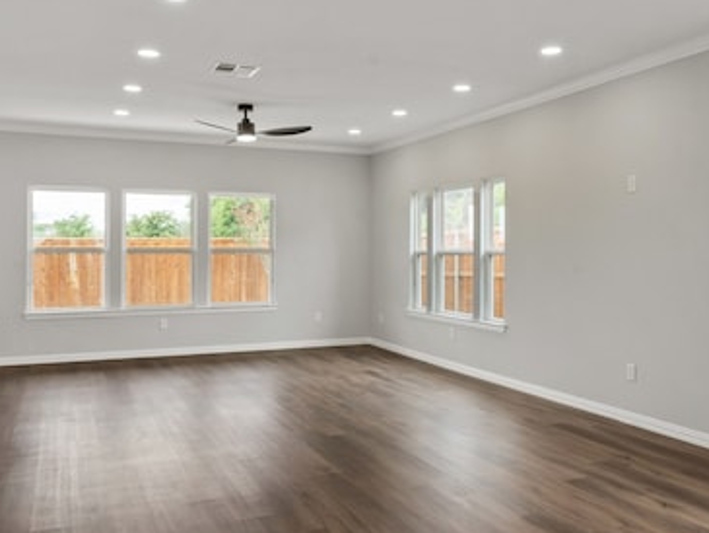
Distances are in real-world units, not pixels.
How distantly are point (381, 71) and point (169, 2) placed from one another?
191 cm

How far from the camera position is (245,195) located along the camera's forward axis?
9.07m

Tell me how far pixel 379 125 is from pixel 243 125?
1815 millimetres

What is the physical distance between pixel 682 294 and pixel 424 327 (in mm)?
3822

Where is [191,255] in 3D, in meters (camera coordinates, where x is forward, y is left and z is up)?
(8.82, 2.03, 0.13)

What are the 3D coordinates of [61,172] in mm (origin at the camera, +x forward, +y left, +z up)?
(8224, 3372, 1082)

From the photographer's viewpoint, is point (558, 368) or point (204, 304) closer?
point (558, 368)

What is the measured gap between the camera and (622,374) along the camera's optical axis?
205 inches

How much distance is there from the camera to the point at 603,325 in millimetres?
5420

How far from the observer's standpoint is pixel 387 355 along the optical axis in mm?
8679

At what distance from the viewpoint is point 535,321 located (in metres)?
6.23

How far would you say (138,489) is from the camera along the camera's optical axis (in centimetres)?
390

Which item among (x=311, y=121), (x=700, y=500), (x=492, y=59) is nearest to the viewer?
(x=700, y=500)

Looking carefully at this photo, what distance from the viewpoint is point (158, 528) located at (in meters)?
3.34

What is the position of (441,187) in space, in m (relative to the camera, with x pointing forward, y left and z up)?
(7.88, -1.00, 0.89)

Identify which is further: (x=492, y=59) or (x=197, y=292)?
(x=197, y=292)

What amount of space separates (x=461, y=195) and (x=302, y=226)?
252cm

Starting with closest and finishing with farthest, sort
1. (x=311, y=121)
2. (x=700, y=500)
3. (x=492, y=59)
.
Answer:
(x=700, y=500) < (x=492, y=59) < (x=311, y=121)

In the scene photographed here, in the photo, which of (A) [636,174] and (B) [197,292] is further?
(B) [197,292]

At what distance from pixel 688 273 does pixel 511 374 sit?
2.27m

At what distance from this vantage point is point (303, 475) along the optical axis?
4.07 metres

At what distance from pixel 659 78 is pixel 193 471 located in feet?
13.5

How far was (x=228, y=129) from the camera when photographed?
25.6 ft
